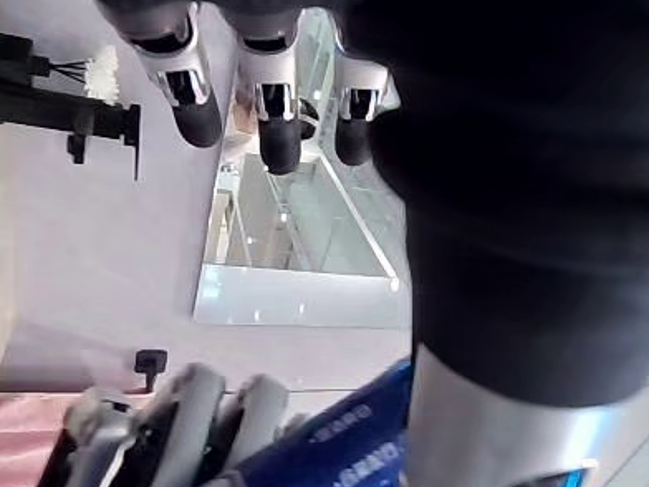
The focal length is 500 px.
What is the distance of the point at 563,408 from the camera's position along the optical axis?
0.066 m

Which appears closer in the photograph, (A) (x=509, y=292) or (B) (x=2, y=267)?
(A) (x=509, y=292)

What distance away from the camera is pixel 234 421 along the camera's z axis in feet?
0.498

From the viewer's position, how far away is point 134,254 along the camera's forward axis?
832 mm

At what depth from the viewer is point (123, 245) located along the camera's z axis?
818mm

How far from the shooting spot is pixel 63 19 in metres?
0.621

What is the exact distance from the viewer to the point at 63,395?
0.921 metres

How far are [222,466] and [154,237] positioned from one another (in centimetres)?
72.7

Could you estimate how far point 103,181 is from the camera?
749 millimetres

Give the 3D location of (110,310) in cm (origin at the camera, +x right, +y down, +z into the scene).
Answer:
(-37.0, 11.5, 87.7)

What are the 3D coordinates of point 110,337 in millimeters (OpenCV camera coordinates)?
(-382, 166, 906)

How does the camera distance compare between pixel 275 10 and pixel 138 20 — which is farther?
pixel 138 20

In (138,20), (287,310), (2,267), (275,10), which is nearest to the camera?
(275,10)

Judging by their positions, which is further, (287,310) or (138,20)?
(287,310)

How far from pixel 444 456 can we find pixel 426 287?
1.13 inches

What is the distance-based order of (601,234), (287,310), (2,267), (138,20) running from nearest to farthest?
(601,234) < (138,20) < (2,267) < (287,310)

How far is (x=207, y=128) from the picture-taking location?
184mm

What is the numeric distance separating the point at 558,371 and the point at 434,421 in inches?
0.88

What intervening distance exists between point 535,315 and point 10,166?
789mm

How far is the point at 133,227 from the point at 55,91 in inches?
10.12

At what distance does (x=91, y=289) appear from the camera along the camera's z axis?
0.843 meters

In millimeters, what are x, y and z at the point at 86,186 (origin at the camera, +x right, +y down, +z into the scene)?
(-350, -84, 745)

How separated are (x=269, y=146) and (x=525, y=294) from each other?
0.153 metres
